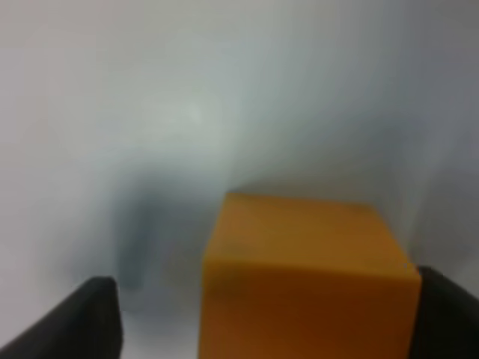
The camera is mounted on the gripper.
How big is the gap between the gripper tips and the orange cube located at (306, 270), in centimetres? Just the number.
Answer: 3.6
